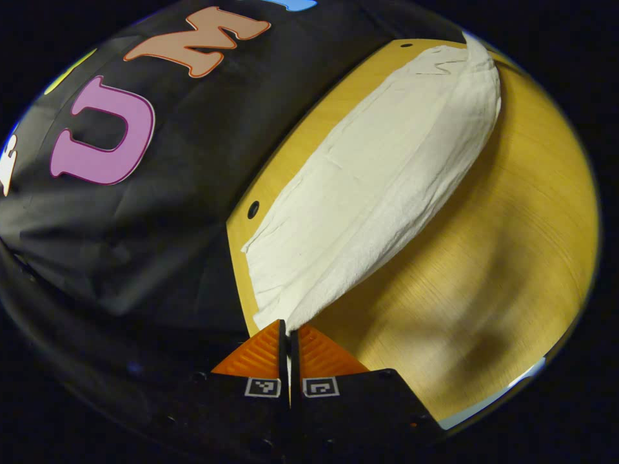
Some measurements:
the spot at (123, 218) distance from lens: 37.4 cm
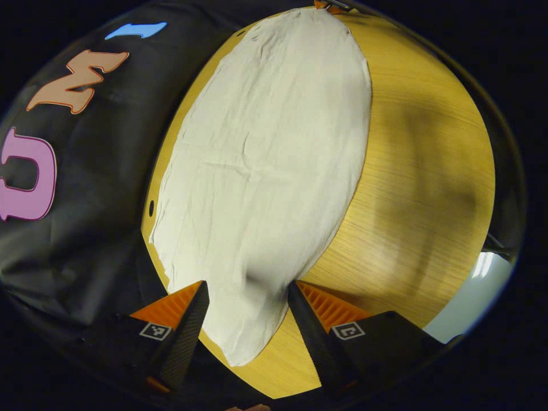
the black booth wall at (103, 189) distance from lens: 37.1 cm
